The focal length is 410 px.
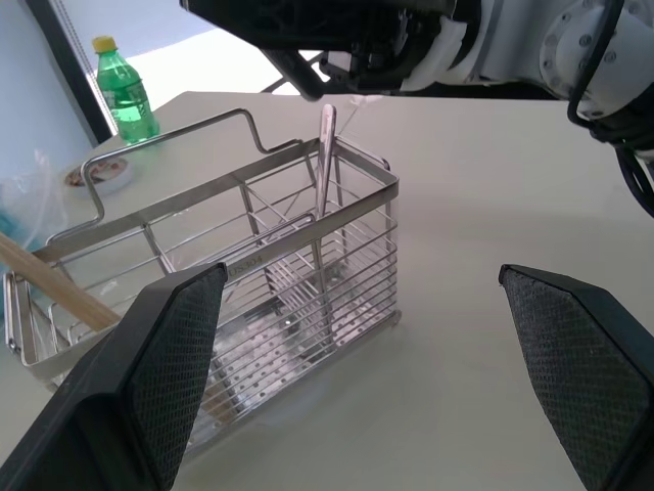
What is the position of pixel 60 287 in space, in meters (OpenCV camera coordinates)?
(-0.133, 0.021, 0.201)

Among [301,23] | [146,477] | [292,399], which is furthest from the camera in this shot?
[292,399]

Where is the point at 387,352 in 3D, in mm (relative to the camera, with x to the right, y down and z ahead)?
(47, 79, 303)

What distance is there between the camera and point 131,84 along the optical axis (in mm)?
612

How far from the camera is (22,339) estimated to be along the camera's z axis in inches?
6.37

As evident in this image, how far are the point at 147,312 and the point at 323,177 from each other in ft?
0.697

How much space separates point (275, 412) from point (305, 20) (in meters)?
0.237

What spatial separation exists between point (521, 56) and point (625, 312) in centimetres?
20.4

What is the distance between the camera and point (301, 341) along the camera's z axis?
290 millimetres

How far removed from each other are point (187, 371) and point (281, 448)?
208 millimetres

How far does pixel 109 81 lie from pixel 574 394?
700 millimetres

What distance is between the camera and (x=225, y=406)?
0.809 feet

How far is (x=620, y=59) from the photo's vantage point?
0.684 feet

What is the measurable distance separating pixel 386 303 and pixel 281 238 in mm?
131

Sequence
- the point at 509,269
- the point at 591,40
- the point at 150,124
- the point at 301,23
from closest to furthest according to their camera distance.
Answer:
the point at 509,269 < the point at 301,23 < the point at 591,40 < the point at 150,124

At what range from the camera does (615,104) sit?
223 millimetres

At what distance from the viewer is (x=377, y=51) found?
0.591ft

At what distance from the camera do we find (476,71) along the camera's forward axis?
227 mm

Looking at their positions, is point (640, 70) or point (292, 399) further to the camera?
point (292, 399)

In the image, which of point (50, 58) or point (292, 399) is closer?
point (292, 399)

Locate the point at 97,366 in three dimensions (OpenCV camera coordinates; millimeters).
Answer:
(-35, 18, 61)

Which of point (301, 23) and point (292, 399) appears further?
point (292, 399)

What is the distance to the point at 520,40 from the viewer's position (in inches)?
8.62
